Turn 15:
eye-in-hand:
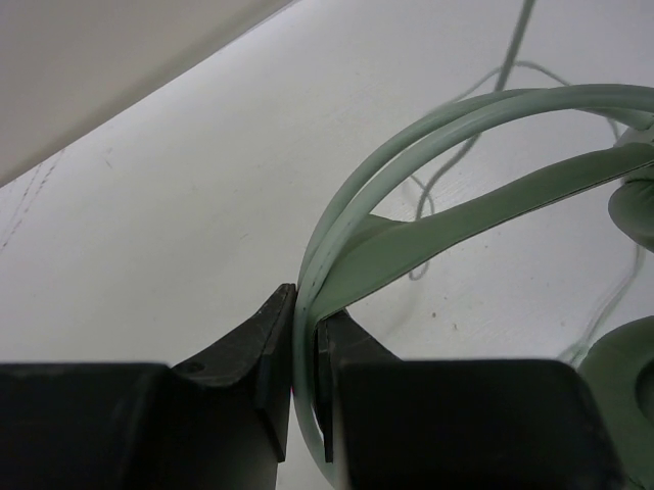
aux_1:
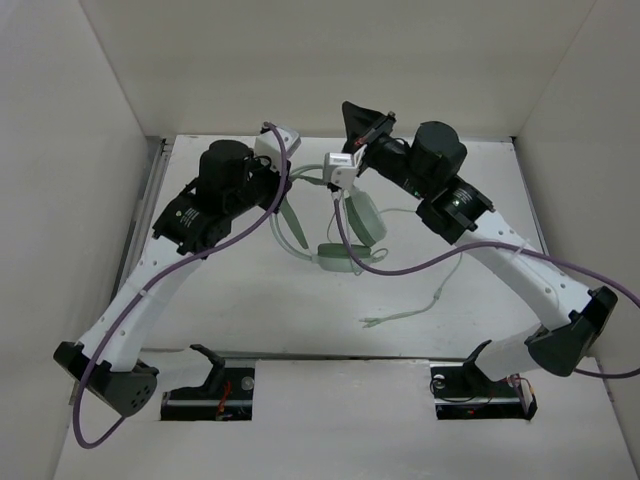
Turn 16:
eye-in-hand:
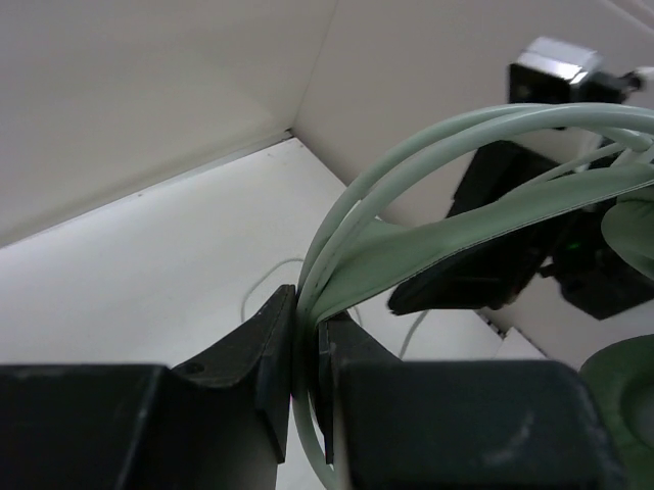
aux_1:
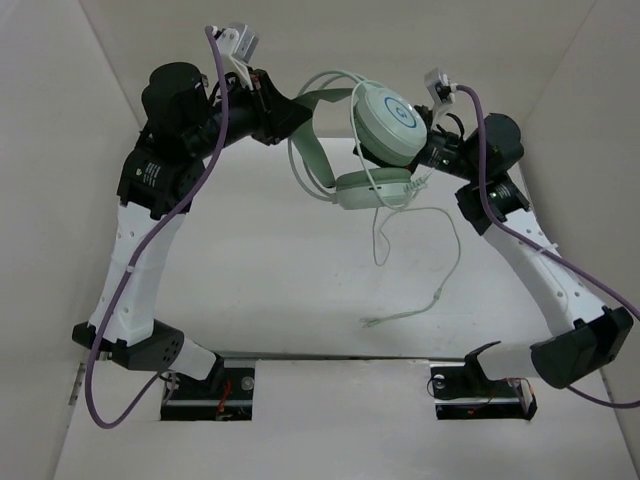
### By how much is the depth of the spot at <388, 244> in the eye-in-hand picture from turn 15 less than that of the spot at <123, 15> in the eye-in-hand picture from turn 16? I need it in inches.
15 inches

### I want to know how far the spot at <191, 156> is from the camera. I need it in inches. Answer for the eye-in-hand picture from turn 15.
22 inches

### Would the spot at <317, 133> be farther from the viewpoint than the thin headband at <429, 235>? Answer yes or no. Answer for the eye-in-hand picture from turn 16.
yes

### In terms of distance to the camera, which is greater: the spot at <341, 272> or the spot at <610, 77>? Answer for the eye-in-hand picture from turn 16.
the spot at <610, 77>

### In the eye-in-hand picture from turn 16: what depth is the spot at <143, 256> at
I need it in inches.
27 inches

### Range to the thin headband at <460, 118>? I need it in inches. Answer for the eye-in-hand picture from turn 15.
5 inches

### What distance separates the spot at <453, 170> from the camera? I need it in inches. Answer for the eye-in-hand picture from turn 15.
20 inches

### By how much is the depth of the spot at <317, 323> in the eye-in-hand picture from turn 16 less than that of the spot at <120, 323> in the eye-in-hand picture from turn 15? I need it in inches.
15 inches

